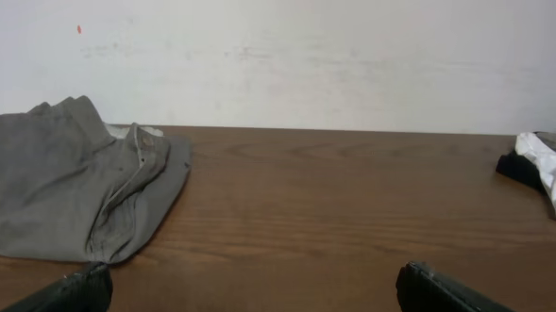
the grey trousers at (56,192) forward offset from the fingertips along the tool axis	219 mm
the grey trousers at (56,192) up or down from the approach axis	down
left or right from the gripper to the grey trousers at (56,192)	left
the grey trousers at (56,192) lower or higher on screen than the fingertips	higher
